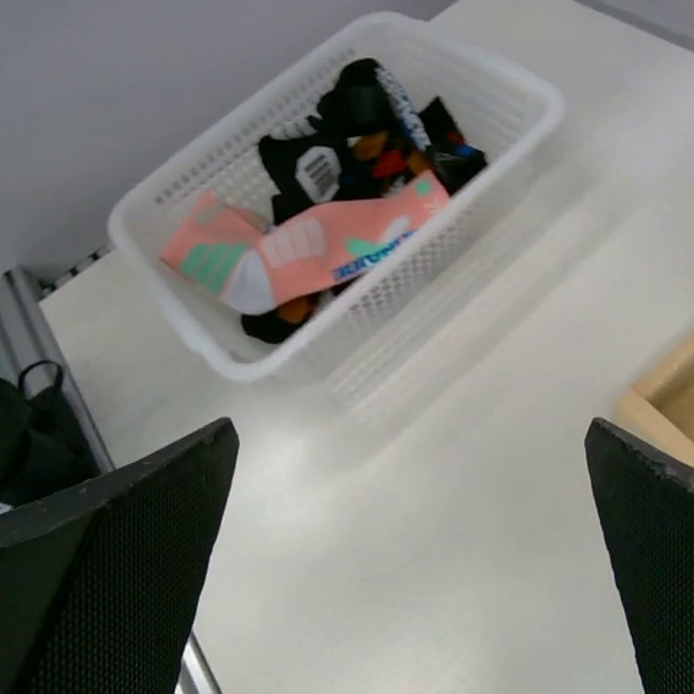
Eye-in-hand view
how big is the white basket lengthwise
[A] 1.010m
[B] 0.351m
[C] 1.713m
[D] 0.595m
B

